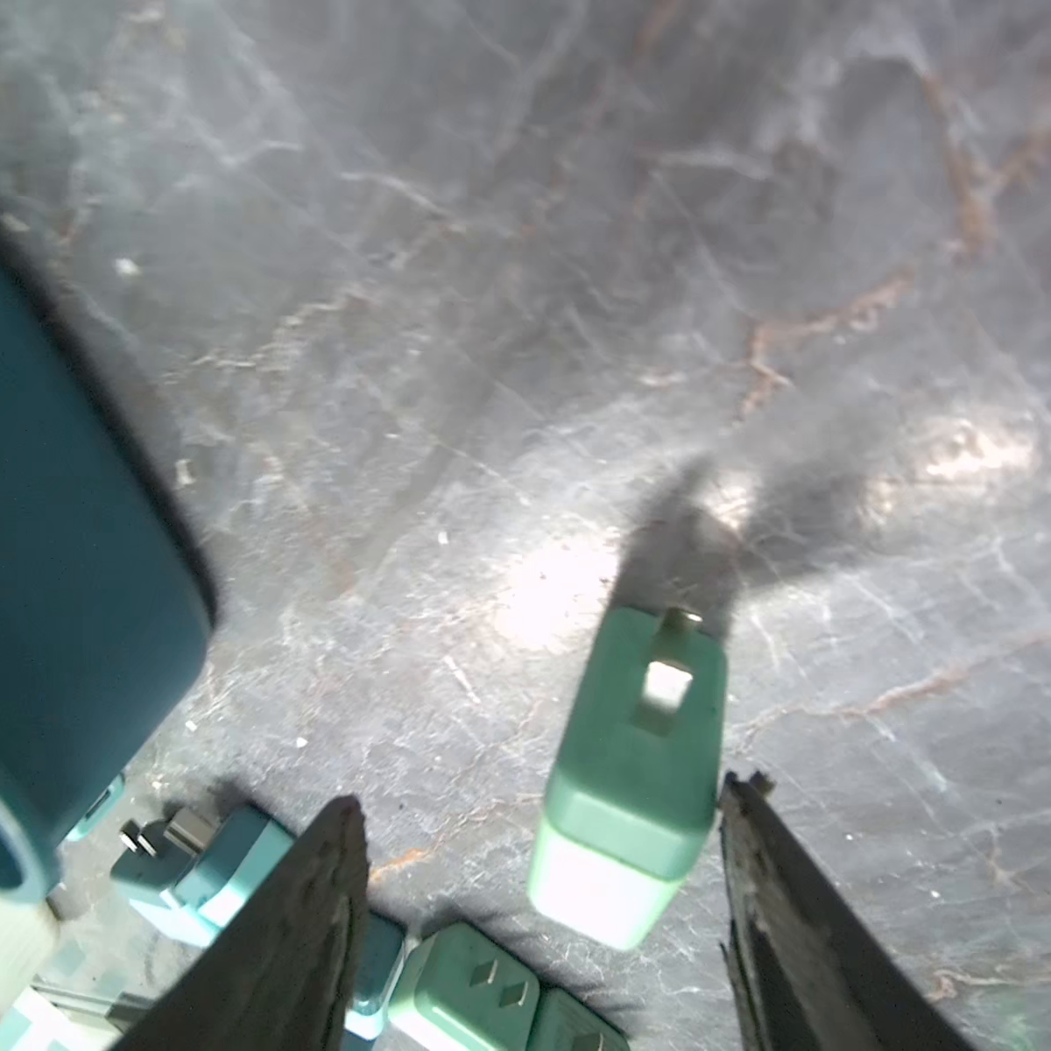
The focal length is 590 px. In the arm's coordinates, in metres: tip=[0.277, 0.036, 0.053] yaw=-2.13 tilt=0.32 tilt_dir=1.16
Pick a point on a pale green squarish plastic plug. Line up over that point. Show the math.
Pale green squarish plastic plug: pixel (634, 775)
Spot straight below the gripper: (552, 822)
Offset right in the image ~ 0.013 m
Offset up in the image ~ 0.008 m
Image right, in the arm's axes = (cos(yaw), sin(yaw)) = (cos(-2.13), sin(-2.13)) = (-0.531, -0.848)
Image up, in the arm's axes = (-sin(yaw), cos(yaw)) = (0.848, -0.531)
Move = offset right * image right + offset up * image up = 0.013 * (-0.531, -0.848) + 0.008 * (0.848, -0.531) = (0.000, -0.015) m
Goal = tip + move = (0.277, 0.036) + (0.000, -0.015) = (0.277, 0.021) m
Distance to move = sqrt(0.000**2 + (-0.015)**2) = 0.015 m
Lined up to begin with (within 0.02 m)? 0.015 < 0.02, so yes
